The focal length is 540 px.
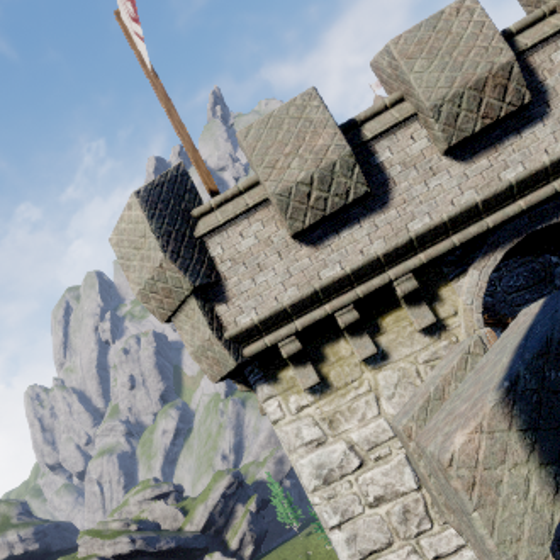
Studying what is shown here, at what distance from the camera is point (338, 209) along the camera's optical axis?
8423mm

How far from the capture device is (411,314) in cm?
855

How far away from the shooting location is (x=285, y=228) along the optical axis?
8456 millimetres

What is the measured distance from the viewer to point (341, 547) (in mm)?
8116

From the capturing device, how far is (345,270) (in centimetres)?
841

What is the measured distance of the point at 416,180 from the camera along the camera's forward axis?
8.62 metres

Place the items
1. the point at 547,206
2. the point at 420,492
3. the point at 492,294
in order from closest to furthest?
the point at 420,492, the point at 547,206, the point at 492,294

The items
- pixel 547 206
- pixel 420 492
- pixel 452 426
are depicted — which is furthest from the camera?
pixel 547 206

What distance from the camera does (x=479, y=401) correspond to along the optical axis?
3.15 metres

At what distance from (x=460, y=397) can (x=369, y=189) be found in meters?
5.09

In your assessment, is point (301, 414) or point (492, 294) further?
point (492, 294)

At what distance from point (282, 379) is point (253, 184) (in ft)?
10.5

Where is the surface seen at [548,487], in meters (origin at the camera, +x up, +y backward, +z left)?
(-1.09, -2.80, -1.40)

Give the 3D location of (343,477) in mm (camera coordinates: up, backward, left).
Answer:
(-3121, -8258, -989)

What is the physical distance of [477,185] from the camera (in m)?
8.48

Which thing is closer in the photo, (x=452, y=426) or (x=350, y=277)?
(x=452, y=426)

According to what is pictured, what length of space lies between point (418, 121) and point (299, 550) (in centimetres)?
7140

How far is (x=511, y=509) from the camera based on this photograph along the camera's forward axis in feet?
9.18

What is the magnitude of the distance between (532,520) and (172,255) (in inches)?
258

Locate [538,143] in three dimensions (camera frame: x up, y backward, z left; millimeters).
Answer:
(1932, -8487, -3757)

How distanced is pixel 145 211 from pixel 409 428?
5191 millimetres

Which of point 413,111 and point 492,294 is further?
point 492,294

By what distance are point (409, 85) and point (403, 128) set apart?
1.96ft
